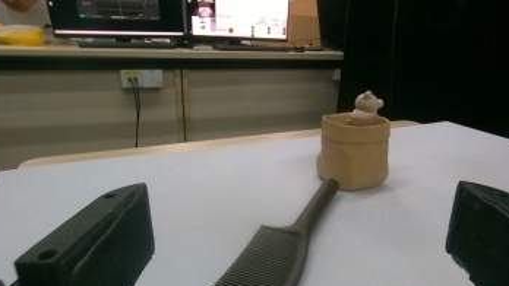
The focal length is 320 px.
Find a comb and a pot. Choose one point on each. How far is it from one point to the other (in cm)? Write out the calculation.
Comb: at (268, 269), depth: about 22.8 cm
Pot: at (354, 151), depth: about 34.2 cm
Gap in the image plane: about 13.2 cm
Depth gap = 34.2 - 22.8 = 11.4 cm
Total distance = sqrt(gap in the image plane^2 + depth gap^2) = sqrt(13.2^2 + 11.4^2) = 17.4 cm
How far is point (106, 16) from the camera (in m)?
1.525
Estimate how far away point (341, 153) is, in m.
0.347
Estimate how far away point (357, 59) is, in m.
1.466
